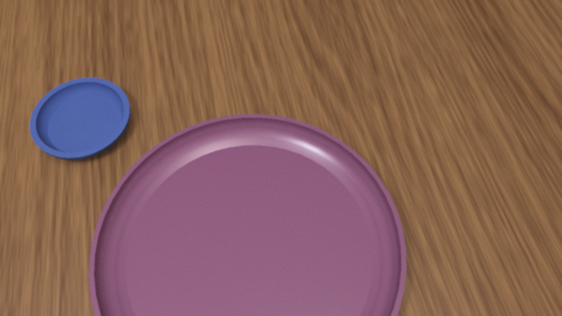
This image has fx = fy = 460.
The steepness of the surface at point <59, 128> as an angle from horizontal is 0 degrees.
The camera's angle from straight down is 30 degrees.
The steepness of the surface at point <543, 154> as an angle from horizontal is 0 degrees.
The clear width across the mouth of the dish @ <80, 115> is 6 centimetres.
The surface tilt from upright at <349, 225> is 90 degrees.
